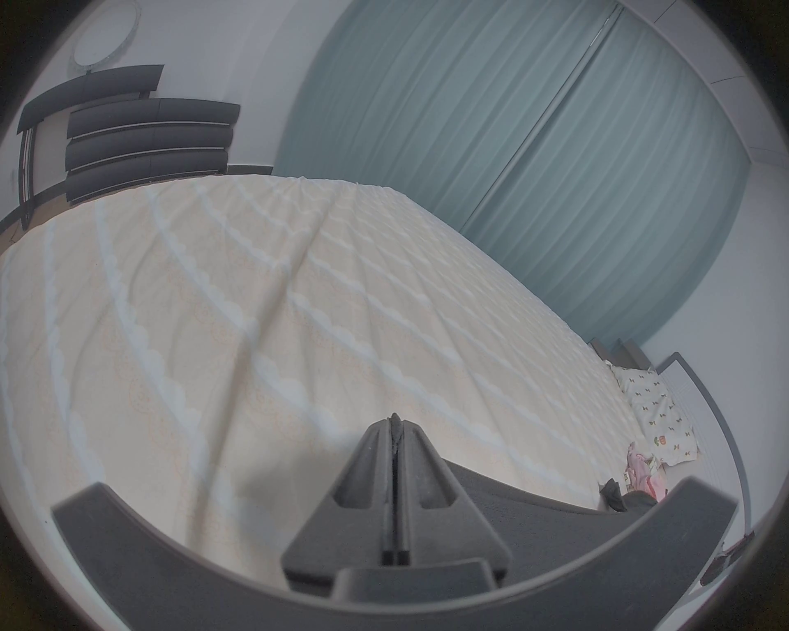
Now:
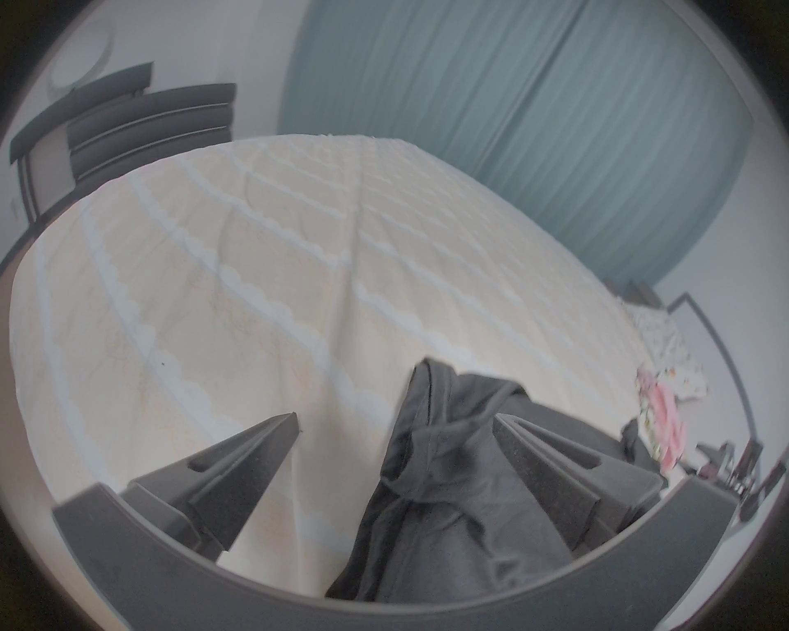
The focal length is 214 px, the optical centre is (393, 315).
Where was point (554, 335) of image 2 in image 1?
[542, 476]
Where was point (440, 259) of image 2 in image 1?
[387, 396]
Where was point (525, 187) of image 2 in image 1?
[518, 243]
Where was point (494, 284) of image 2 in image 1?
[467, 422]
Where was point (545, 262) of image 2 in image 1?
[539, 343]
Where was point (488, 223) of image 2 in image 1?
[475, 300]
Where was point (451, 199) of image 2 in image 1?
[432, 267]
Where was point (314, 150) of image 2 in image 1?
[267, 198]
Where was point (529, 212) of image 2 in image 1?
[521, 268]
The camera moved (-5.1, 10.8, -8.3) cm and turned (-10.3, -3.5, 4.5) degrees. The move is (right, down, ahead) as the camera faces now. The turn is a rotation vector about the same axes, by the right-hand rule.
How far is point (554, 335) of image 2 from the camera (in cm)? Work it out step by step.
In image 1: (542, 476)
Lens distortion: too large to triangulate
Depth: about 28.0 cm
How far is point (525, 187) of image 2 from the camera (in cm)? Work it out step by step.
In image 1: (518, 243)
Lens distortion: too large to triangulate
Depth: about 108.5 cm
